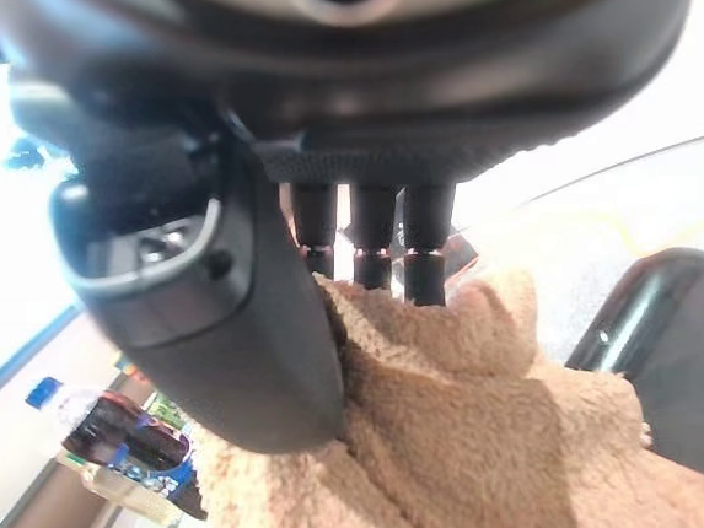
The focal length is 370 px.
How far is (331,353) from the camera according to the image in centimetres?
7.8

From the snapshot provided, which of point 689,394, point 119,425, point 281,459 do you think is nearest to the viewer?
point 281,459

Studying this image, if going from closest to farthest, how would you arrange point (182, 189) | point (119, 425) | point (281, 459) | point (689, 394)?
1. point (182, 189)
2. point (281, 459)
3. point (689, 394)
4. point (119, 425)

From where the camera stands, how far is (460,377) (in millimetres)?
85

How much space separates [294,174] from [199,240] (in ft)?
0.083

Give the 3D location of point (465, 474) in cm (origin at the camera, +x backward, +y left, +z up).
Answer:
(-7.9, -2.4, -4.5)

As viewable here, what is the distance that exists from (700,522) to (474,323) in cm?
7.0

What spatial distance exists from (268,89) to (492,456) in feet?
0.270

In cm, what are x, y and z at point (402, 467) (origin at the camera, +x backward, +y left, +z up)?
(-8.0, -1.1, -4.4)

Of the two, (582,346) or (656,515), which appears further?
(582,346)

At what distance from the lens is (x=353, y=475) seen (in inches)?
3.11

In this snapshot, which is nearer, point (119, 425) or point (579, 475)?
point (579, 475)

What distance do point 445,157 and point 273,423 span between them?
2.31 inches

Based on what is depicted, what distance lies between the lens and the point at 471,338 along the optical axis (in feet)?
0.287

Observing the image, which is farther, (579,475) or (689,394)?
(689,394)

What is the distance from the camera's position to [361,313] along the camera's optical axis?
0.090m

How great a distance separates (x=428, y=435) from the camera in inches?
3.14

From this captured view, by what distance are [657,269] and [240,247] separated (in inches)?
9.11

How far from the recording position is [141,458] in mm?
351

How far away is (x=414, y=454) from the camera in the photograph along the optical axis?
0.262 feet

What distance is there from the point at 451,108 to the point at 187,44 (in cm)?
3.5

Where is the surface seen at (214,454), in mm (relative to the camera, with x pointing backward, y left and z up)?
(-84, 32, -44)

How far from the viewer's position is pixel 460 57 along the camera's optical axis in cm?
4.8
